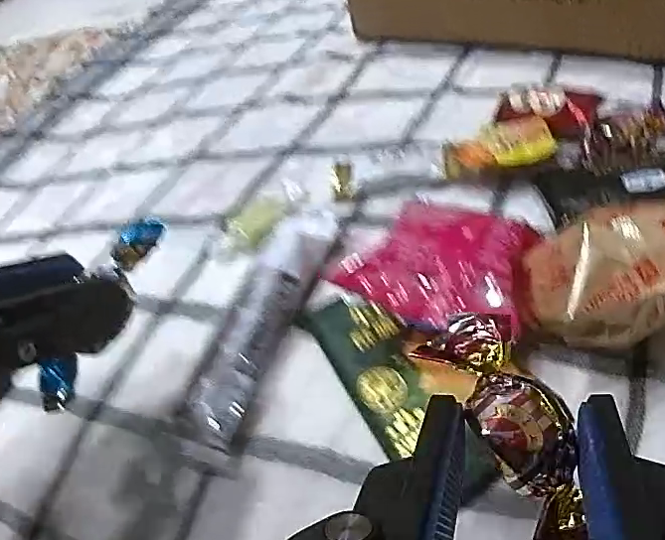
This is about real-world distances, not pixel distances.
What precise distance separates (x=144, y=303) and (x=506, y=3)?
250mm

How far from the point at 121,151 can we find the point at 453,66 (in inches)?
8.27

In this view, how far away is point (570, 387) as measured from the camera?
17.4 centimetres

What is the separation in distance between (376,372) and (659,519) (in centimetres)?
12.1

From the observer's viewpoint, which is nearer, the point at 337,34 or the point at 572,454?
the point at 572,454

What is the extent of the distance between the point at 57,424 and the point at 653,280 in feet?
0.72

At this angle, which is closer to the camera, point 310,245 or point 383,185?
point 310,245

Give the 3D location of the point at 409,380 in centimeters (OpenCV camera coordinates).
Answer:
(2.2, 3.3, 18.1)

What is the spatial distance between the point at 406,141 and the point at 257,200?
77 millimetres

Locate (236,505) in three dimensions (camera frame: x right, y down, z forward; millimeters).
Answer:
(-33, 71, 178)

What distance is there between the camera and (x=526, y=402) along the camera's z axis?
0.12m

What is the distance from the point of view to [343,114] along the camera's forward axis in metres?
0.33

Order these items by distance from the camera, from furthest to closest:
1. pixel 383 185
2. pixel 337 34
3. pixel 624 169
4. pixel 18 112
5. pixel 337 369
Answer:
pixel 18 112
pixel 337 34
pixel 383 185
pixel 624 169
pixel 337 369

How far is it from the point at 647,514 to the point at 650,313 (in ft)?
0.32

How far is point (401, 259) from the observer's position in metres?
0.18

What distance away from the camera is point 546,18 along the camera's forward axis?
1.019ft

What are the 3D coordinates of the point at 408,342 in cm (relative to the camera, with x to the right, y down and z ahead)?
(2.3, 2.3, 19.0)

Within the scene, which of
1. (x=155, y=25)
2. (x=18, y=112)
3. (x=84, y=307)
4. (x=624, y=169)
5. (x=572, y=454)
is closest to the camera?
(x=572, y=454)

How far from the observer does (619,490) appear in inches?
3.04

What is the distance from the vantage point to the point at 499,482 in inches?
6.32

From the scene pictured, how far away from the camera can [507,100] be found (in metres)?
0.27

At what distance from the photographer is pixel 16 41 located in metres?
0.73

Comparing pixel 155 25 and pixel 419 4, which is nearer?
pixel 419 4
